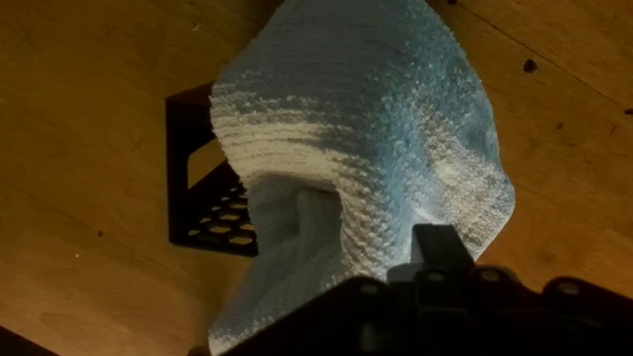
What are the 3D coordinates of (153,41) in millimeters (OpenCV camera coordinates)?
(-119, -100, 361)

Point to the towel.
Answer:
[350, 117]

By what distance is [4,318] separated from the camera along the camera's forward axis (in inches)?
18.91

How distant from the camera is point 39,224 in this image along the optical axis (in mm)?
436

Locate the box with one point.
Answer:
(177, 172)

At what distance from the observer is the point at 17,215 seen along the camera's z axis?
1.432 ft

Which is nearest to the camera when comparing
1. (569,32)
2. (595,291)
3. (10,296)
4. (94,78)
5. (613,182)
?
(595,291)

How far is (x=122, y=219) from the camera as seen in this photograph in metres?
0.419

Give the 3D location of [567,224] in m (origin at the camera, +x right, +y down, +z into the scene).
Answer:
(0.192, 0.035, 0.351)

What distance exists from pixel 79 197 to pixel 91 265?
6.6cm

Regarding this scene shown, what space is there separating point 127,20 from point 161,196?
138mm

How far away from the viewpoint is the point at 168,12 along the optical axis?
0.352 metres

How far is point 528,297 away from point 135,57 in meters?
0.336

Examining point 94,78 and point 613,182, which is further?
point 94,78

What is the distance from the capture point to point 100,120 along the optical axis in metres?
0.391

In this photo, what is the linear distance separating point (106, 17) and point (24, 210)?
0.192 metres

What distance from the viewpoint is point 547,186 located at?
34.4cm

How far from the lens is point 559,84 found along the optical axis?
0.319m
